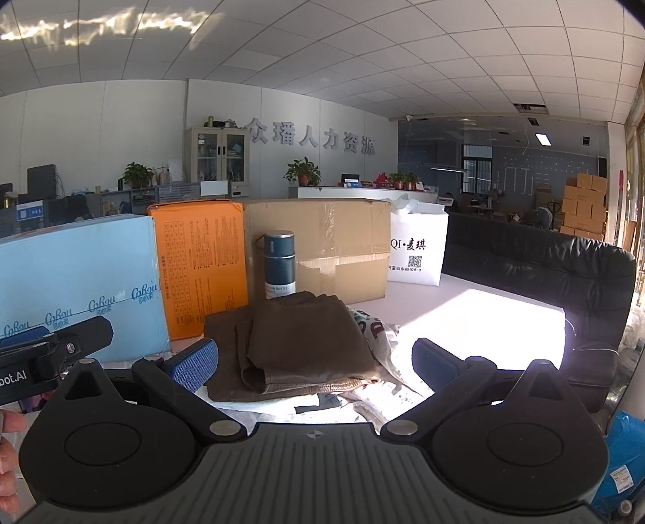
(1) the camera and the black sofa seen at <564, 274> more than 80 cm apart?
Solution: yep
(2) Is the spot at pixel <492, 85> less than 100 cm away from where the picture was taken?
Solution: nope
(3) Need depth of the dark blue bottle seen at <279, 264> from the camera. No need to be exact.
Solution: 62 cm
(4) Find the distance between the orange box seen at <202, 266> and the camera. No need to be exact.
Solution: 60 cm
(5) Depth of the cardboard box seen at <323, 250> from the viewer? No need to be exact.
Solution: 75 cm
(6) Could you tell me how far apart the white bag seen at <417, 252> and the blue box seen at <77, 282> really are? No need to be exact.
Solution: 91 cm
(7) Which is more close to camera, the white bag seen at <417, 252> or the spot at pixel <180, 142>?
Solution: the white bag seen at <417, 252>
